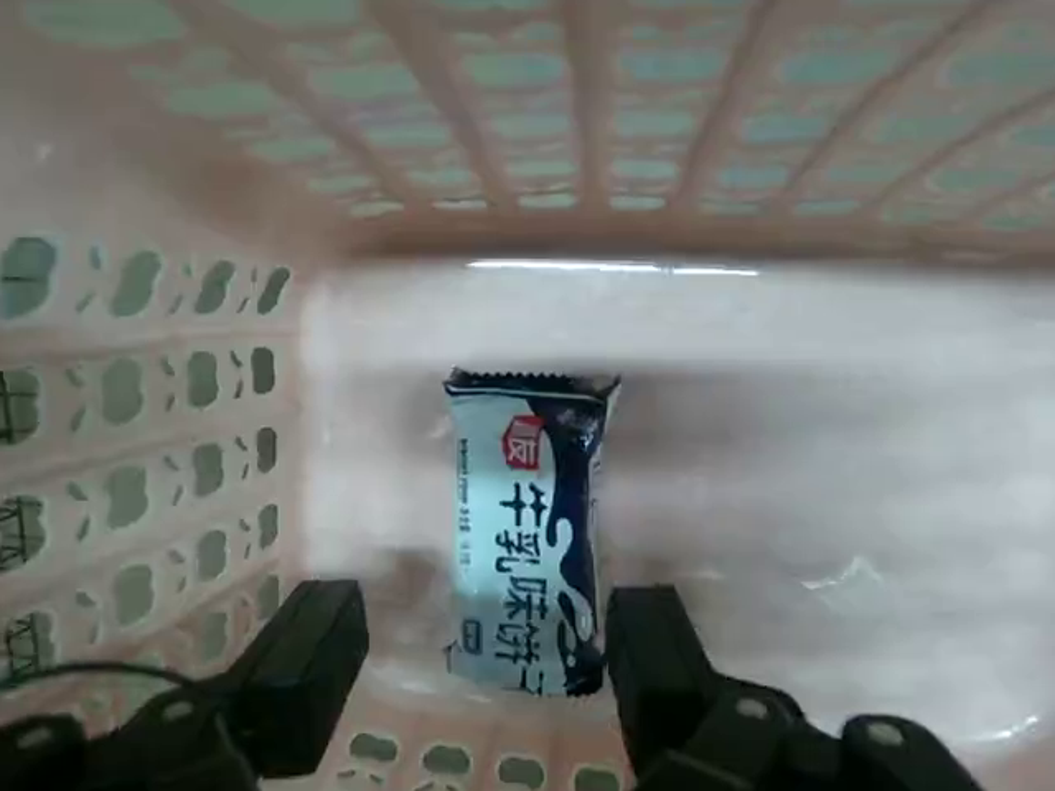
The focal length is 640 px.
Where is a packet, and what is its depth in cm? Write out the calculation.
Position in the image: (529, 432)
Endpoints: (516, 688), (532, 374)
Size in pixels = sqrt((532 - 516)^2 + (688 - 374)^2) = 314 px
Actual size ≈ 8.8 cm
Depth = focal length * actual size / size in pixels = 640 * 8.8 / 314 = 17.9 cm
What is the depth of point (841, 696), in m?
0.192
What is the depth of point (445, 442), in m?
0.192
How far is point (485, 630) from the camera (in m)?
0.178
